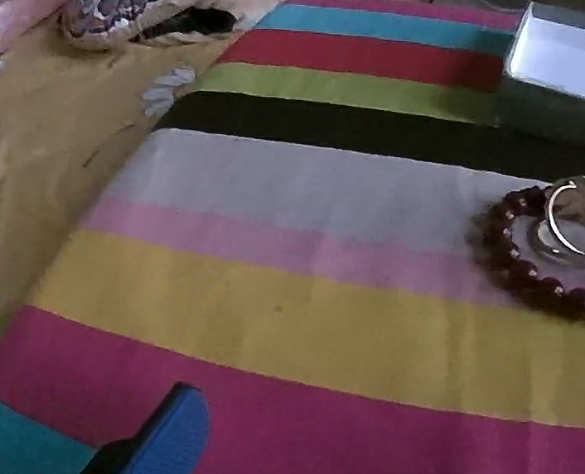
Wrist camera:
(1) What's the camera's distance to the surface at (141, 152)? Roughly is fine.
Solution: 281 mm.
(2) The surface at (524, 0) is less than 500 mm from camera, true?
Solution: Nope.
(3) Which is further off, the surface at (182, 289) or the surface at (253, 143)?
Solution: The surface at (253, 143).
(4) How much is the distance from the surface at (182, 289) to the surface at (287, 286)? Roughly is fine.
Solution: 43 mm.
(5) Along the camera's viewing axis, how much farther is the surface at (35, 216) than the surface at (362, 257)? Roughly is fine.
Solution: 296 mm.
